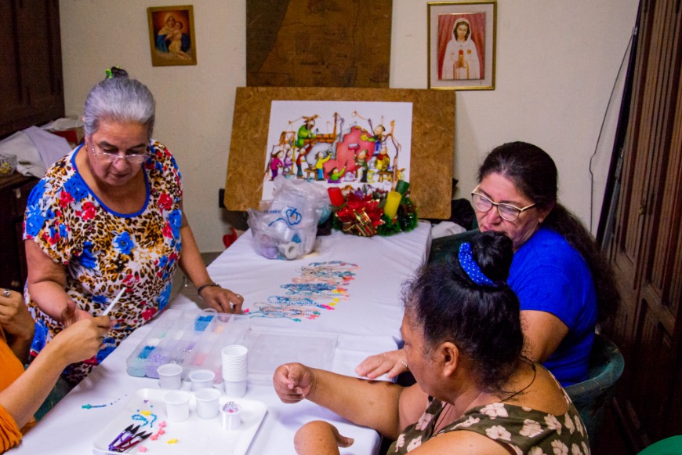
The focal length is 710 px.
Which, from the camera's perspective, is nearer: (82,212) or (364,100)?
(82,212)

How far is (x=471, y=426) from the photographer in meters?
1.17

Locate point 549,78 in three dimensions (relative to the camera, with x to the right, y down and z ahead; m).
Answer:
(1.13, -0.80, 3.96)

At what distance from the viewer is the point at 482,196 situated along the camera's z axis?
2051 mm

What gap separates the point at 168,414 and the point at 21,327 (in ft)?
1.68

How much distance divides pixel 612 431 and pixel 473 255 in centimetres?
230

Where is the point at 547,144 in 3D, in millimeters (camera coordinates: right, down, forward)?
(1139, -457, 4041)

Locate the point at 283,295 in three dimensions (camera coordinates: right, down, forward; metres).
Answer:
(-0.20, 0.24, 2.46)

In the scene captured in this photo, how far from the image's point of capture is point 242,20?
160 inches

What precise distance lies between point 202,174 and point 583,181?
7.29 feet

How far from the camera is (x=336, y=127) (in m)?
3.97

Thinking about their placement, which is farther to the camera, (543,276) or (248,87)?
(248,87)

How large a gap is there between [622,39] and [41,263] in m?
3.20

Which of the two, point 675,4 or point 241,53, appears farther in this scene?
point 241,53

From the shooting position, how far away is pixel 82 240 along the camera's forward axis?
1.99 metres

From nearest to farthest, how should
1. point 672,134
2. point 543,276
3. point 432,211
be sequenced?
point 543,276 → point 672,134 → point 432,211

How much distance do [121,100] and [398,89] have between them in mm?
2267

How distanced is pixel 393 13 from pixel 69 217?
2.53 metres

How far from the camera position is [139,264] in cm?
208

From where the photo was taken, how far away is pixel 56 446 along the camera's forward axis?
1466 mm

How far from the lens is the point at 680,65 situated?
2748mm

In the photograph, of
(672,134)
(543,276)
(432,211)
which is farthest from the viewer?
(432,211)

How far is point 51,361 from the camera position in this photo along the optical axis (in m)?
1.54
